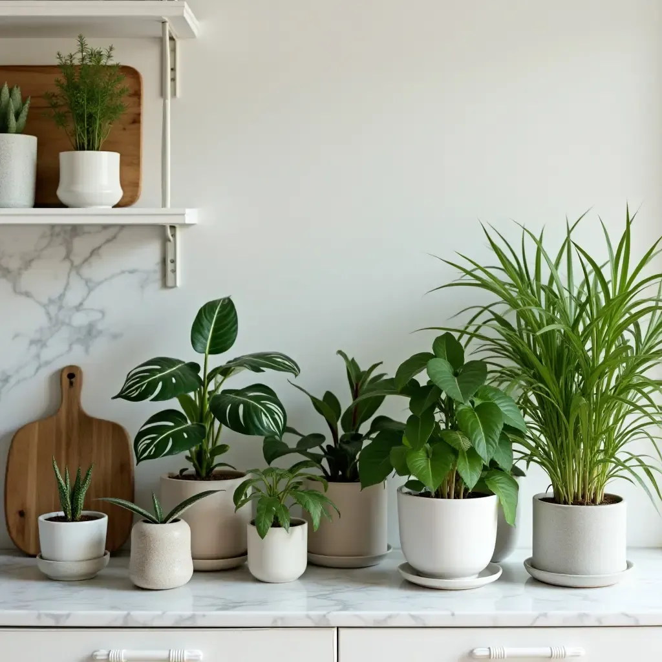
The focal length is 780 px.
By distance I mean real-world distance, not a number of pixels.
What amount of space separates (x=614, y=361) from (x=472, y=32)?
0.82 meters

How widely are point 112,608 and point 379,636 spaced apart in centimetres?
47

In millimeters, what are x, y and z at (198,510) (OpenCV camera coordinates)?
(-265, 360, 1570)

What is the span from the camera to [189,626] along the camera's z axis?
4.38ft

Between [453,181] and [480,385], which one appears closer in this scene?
[480,385]

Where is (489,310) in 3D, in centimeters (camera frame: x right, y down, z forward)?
(34, -4, 166)

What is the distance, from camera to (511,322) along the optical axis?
1.78 meters

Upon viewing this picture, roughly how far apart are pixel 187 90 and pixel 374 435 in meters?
0.90

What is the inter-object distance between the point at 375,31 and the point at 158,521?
1.16 m

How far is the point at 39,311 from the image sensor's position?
1796 mm

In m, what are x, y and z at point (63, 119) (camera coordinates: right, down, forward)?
(-0.57, -0.45, 1.67)

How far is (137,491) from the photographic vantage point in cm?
179

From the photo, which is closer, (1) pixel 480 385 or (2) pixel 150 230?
(1) pixel 480 385

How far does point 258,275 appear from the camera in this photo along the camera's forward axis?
1.79m

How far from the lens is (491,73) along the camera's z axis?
1768 mm

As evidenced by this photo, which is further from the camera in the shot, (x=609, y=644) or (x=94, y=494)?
(x=94, y=494)

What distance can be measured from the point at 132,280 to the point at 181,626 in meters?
0.79

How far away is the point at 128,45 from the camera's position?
1.78m

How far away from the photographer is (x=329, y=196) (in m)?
1.78

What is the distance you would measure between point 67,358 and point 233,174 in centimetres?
57

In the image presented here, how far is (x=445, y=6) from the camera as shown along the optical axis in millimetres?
1762
